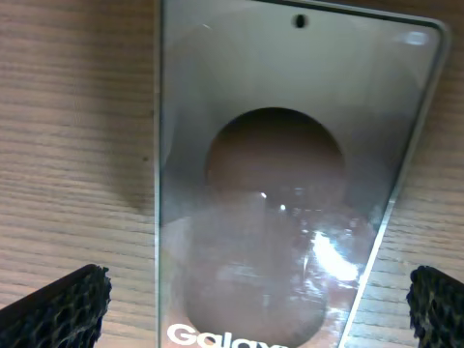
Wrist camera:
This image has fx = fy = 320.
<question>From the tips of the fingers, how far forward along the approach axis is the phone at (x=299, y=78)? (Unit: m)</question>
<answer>Around 0.022 m forward.</answer>
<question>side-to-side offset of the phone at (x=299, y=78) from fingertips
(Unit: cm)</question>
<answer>It comes to 1.2 cm to the right.</answer>
